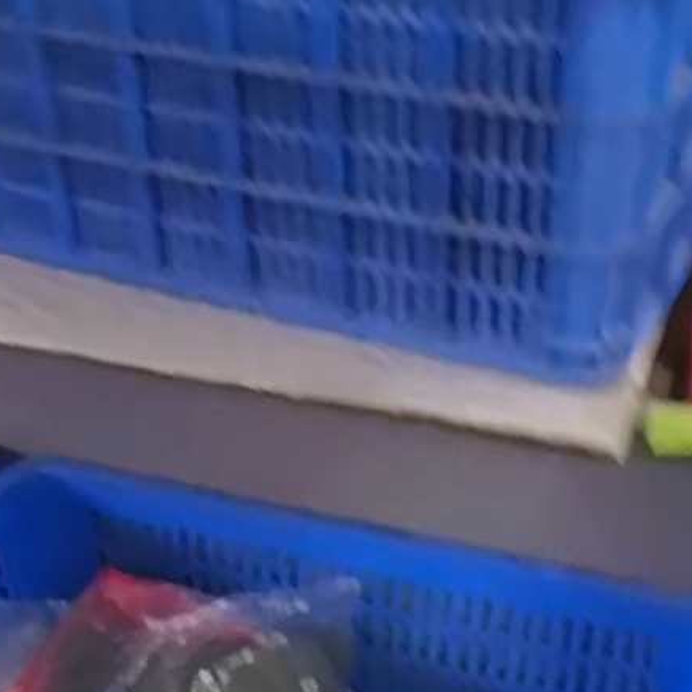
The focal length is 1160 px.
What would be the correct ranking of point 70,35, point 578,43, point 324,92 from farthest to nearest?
point 70,35 → point 324,92 → point 578,43

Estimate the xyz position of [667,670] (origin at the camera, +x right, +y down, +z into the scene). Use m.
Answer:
(0.238, 0.241, 0.840)

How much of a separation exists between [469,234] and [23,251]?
0.379 metres

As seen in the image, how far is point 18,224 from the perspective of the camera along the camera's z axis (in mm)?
953

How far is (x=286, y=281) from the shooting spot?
2.889 ft

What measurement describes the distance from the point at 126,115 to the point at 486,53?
29.5cm

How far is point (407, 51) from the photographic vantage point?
77.6 centimetres

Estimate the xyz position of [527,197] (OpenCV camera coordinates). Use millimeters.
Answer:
(118, -96, 748)

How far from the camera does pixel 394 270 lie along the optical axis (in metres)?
0.829

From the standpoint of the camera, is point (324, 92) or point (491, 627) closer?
point (324, 92)

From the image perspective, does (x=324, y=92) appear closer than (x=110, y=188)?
Yes

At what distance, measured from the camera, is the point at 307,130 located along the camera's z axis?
0.808 meters

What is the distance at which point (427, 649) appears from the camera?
2.987ft

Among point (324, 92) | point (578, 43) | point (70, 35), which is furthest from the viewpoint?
point (70, 35)

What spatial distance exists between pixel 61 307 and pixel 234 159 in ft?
0.579

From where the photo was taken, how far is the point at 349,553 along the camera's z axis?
0.892 metres

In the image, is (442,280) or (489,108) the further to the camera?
(442,280)

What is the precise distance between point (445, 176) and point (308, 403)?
7.08 inches

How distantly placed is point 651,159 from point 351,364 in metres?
0.243

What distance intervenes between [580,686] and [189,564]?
0.330 meters

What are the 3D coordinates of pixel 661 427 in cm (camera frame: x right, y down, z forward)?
(20.6, 5.3, 74.2)

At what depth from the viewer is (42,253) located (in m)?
0.952

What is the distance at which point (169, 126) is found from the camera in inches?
33.74
